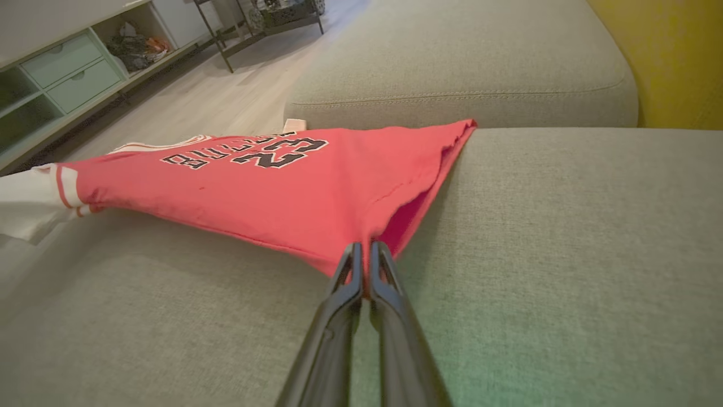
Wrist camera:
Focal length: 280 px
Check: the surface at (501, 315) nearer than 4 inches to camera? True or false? false
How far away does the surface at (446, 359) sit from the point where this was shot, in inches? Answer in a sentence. The surface at (446, 359) appears at a camera distance of 5.2 inches.
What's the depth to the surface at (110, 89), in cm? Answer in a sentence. The distance between the lens and the surface at (110, 89) is 162.8 centimeters.
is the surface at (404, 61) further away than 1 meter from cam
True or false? false
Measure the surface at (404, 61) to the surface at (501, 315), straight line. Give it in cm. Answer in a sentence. The distance of the surface at (404, 61) from the surface at (501, 315) is about 46.6 centimeters.
